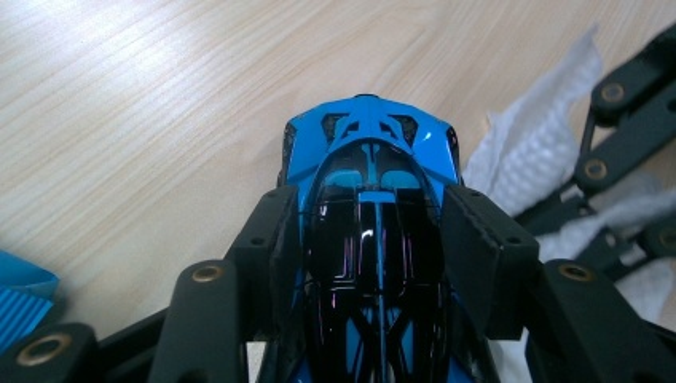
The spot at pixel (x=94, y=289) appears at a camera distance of 127 mm.
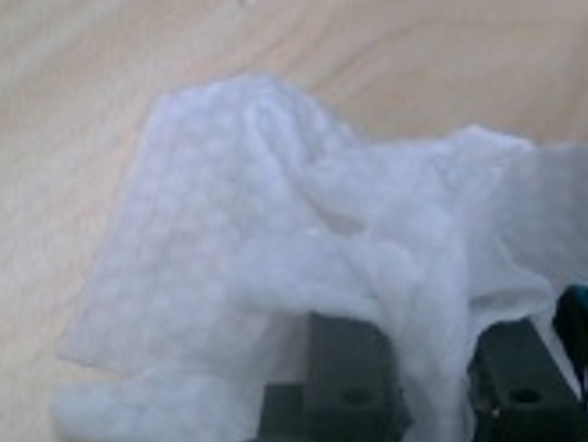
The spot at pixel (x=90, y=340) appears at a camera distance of 93 mm.
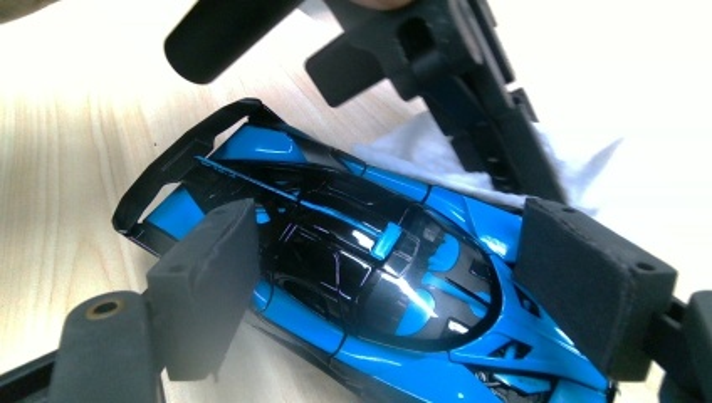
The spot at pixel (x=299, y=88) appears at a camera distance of 203 mm.
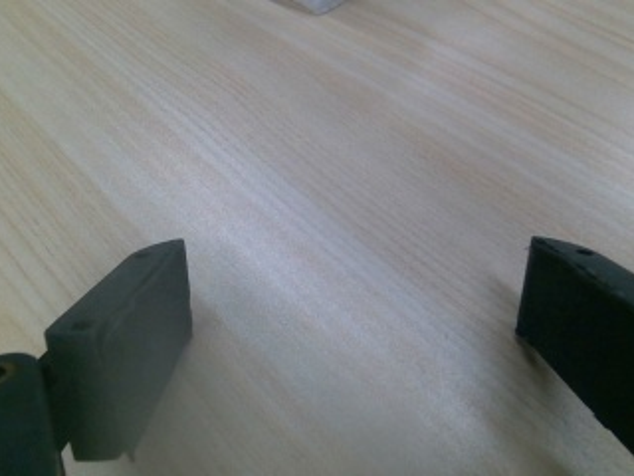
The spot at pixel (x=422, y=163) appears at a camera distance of 125 mm.
